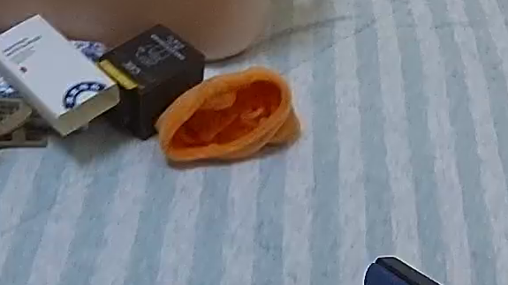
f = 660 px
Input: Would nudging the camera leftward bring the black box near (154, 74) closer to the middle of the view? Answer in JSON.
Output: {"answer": "yes"}
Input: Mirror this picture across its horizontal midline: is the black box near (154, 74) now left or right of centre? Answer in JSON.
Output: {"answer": "left"}
